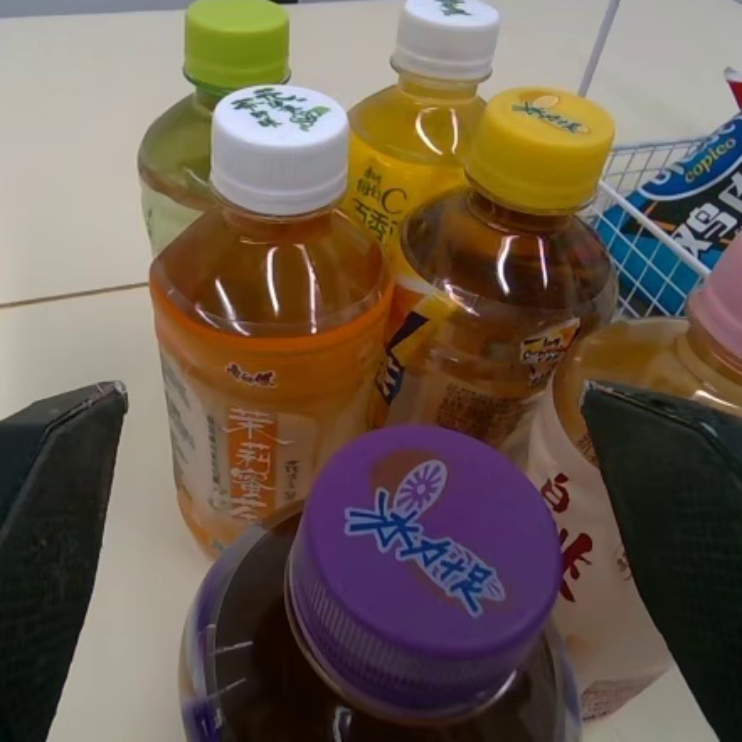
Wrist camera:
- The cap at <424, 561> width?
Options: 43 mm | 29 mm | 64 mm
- 29 mm
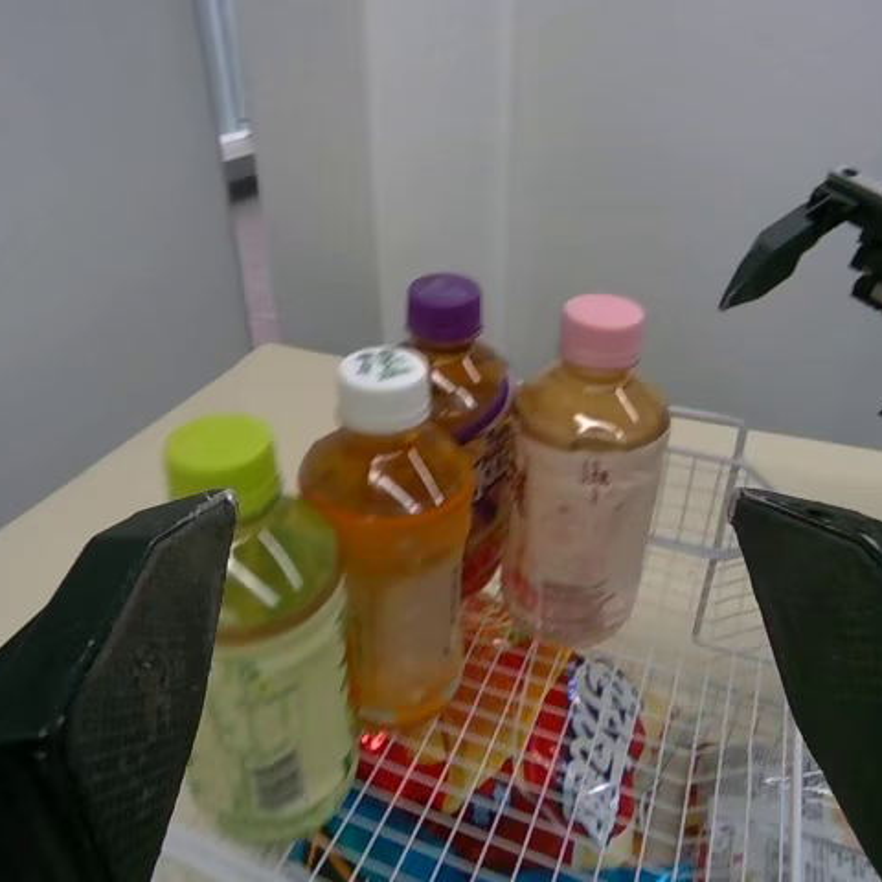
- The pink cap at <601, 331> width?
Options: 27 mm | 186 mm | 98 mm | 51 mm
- 27 mm
